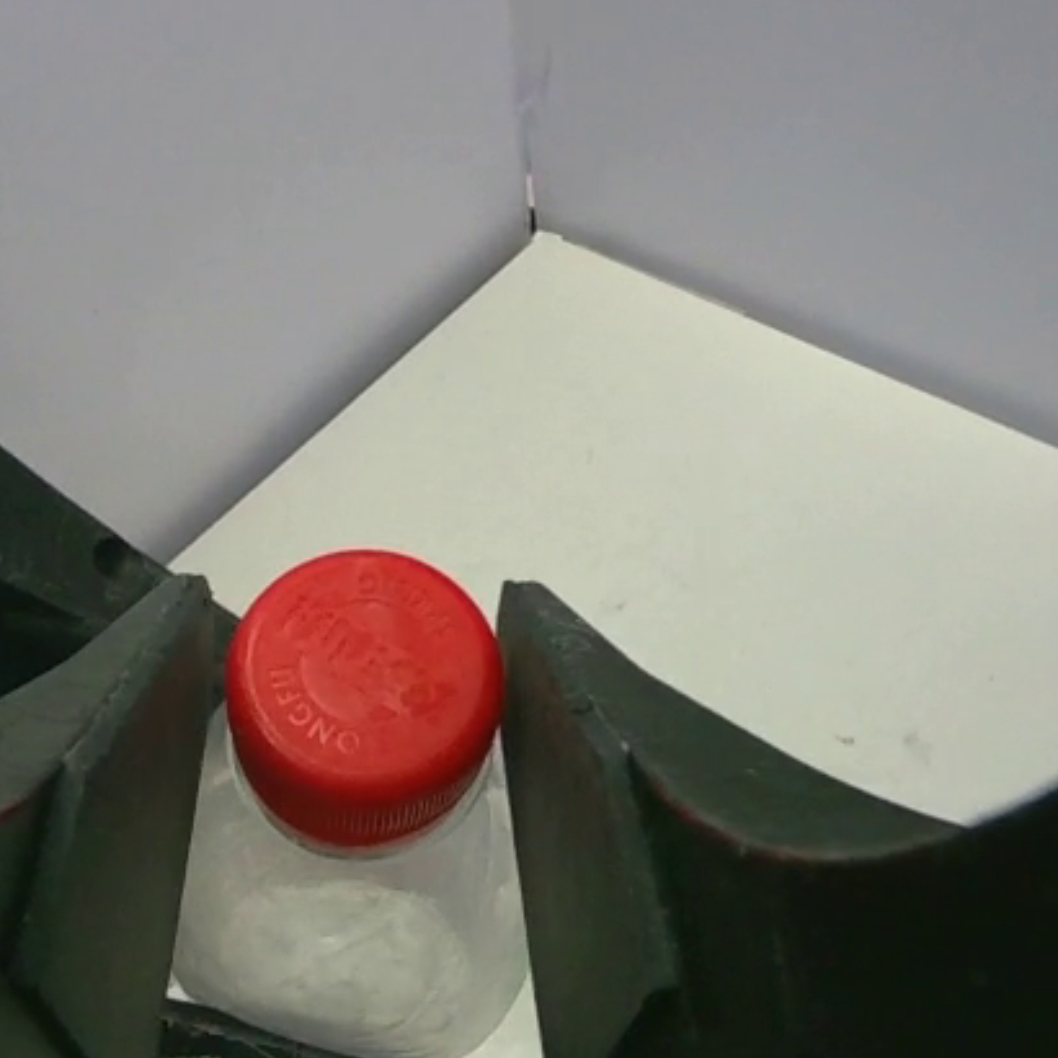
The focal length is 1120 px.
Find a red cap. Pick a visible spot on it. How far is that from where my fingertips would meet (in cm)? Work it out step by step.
Where the fingertips would meet: at (348, 590), depth ≈ 14.9 cm
Red cap: at (367, 654), depth ≈ 12.2 cm
Forward = object depth − fingertip depth = 12.2 − 14.9 = -2.7 cm
Right of the fingertips ≈ 0.3 cm
Down from the fingertips ≈ 0.4 cm
Distance = √(forward² + right² + down²) = √((-2.7)² + 0.3² + 0.4²) = 2.7 cm
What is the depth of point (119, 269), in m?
0.705
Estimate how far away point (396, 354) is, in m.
0.953
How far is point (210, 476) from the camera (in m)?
0.851
